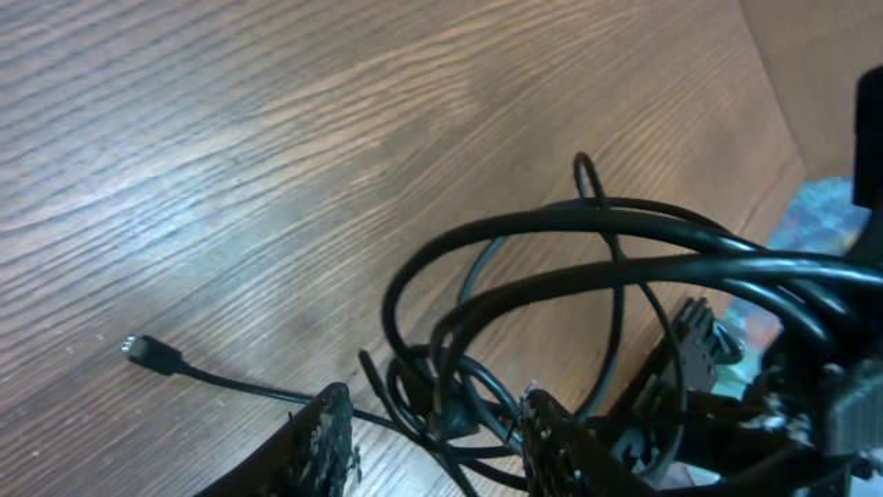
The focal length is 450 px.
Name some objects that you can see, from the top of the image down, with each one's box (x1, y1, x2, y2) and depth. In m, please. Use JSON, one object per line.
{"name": "cardboard box", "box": [741, 0, 883, 179], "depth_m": 0.631}
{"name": "black cable", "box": [573, 153, 671, 422], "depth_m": 0.430}
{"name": "black cable", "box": [179, 364, 397, 431], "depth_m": 0.271}

